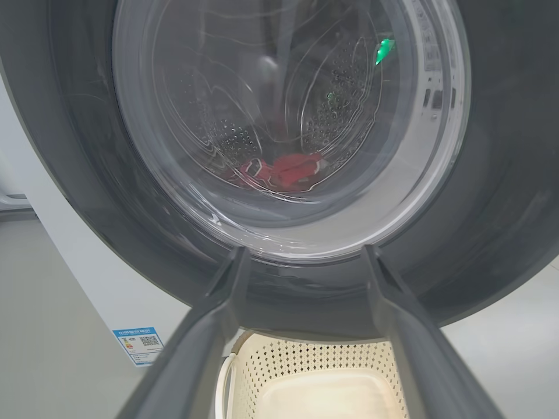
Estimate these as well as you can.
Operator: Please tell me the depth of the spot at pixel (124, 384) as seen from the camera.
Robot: 496 mm
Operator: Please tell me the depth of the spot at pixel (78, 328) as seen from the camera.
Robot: 603 mm
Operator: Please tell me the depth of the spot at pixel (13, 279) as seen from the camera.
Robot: 734 mm
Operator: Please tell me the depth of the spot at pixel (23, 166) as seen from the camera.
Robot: 307 mm
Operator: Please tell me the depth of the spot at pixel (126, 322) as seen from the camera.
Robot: 437 mm
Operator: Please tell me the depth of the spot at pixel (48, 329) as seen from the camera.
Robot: 607 mm
